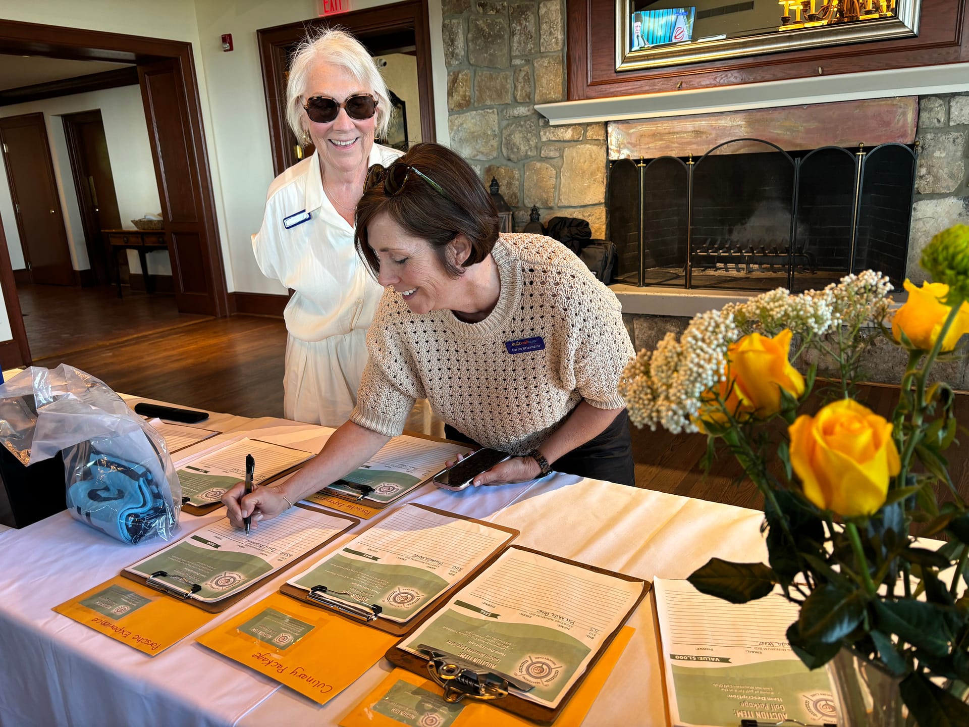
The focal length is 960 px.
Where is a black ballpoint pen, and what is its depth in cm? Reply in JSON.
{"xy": [249, 485], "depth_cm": 153.6}
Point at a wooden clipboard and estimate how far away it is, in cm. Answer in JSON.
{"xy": [430, 604], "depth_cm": 125.7}
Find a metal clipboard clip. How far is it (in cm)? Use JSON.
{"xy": [467, 677], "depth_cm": 111.1}
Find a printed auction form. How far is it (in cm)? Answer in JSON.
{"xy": [531, 621], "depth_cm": 120.5}
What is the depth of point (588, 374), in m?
1.644
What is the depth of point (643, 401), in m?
0.872
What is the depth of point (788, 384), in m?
0.833
